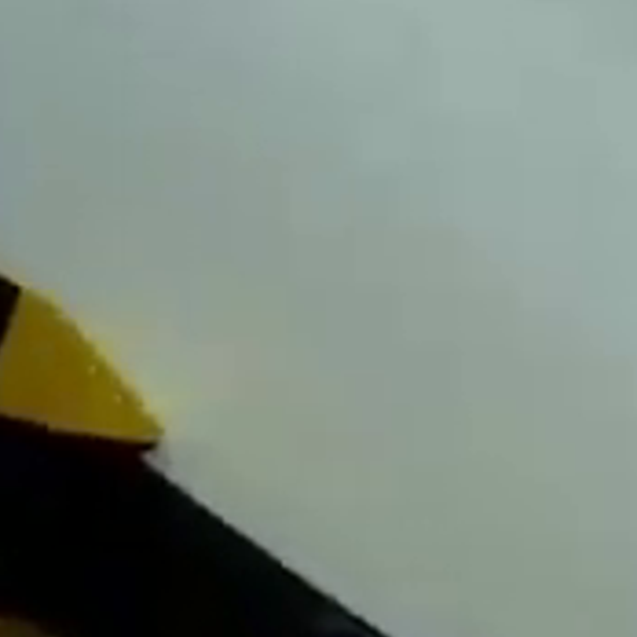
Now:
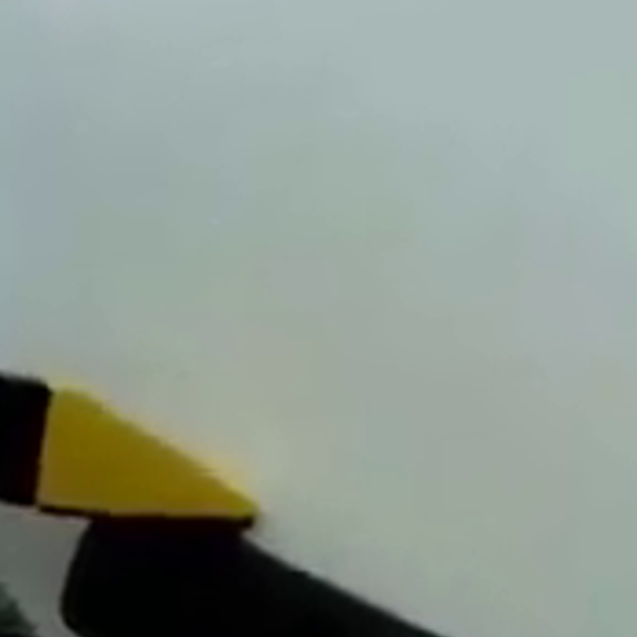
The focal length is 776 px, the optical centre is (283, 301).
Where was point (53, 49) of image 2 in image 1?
out of view
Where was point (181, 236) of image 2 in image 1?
[137, 140]
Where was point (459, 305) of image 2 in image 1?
[410, 283]
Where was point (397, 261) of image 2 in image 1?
[357, 225]
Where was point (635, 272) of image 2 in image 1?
[580, 297]
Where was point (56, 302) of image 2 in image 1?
out of view
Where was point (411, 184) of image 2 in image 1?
[387, 155]
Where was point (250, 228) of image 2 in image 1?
[213, 152]
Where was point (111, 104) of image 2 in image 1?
out of view
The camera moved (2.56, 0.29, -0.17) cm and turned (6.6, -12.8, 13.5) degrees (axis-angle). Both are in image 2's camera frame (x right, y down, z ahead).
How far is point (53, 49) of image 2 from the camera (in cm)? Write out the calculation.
Match in image 1: out of view, so can't triangulate
Depth by eye ≈ 24.2 cm
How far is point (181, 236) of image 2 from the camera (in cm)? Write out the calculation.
Match in image 1: (137, 140)
Lens distortion: small
Corrected for the turn = (137, 140) rotated by (-6.6, 12.8, -13.5) degrees = (290, 250)
Parallax in x = 290 - 181 = 109 px
Pixels from centre = 290 - 283 = 7 px
Depth = (focal length · move right - pixels from centre · move ahead) / parallax = (776 · 2.56 - 7 · (-0.17)) / 109 = (1986.56 - (-1.19)) / 109 = 1987.75 / 109 = 18.2 cm
